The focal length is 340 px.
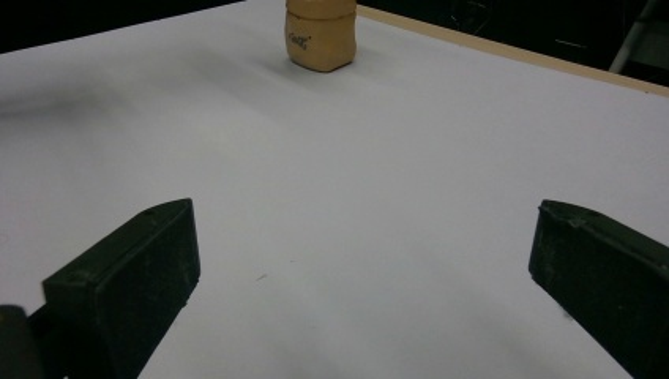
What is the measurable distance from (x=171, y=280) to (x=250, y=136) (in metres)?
0.233

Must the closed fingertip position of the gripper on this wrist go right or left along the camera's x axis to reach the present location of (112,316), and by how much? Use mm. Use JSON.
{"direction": "left", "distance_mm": 46}

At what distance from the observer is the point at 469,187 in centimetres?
24.0

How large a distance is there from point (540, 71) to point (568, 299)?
370mm

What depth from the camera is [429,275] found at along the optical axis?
0.618 ft

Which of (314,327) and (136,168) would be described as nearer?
(314,327)

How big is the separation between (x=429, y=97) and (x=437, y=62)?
0.286 feet

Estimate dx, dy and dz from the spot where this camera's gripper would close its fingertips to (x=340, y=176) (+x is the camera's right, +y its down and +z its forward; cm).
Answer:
(-0.4, -1.6, 14.1)

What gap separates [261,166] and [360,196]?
3.26 inches

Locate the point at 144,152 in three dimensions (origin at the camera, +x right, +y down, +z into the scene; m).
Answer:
(-0.158, -0.030, 0.284)

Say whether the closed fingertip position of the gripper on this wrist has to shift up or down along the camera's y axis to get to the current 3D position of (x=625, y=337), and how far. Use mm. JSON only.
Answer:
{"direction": "down", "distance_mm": 23}

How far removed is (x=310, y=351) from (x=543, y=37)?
1933 mm

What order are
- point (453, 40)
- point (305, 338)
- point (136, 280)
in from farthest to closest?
1. point (453, 40)
2. point (305, 338)
3. point (136, 280)

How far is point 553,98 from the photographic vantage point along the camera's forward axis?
0.326 meters

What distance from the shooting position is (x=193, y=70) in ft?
1.328

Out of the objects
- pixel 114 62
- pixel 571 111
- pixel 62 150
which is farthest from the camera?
pixel 114 62

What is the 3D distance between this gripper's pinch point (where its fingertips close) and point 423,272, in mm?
96

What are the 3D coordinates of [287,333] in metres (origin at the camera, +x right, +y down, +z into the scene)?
(-0.022, 0.071, 0.167)

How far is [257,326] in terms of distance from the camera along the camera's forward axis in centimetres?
17.0

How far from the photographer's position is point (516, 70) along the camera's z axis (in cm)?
37.6

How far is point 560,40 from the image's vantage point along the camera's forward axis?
61.80 inches

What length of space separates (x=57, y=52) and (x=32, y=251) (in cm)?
38.3

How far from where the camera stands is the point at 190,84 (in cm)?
37.7

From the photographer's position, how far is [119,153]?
11.17 inches

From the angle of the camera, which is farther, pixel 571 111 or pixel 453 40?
pixel 453 40

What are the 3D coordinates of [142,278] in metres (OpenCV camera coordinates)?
(-0.037, 0.017, 0.065)

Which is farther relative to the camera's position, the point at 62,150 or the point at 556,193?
the point at 62,150
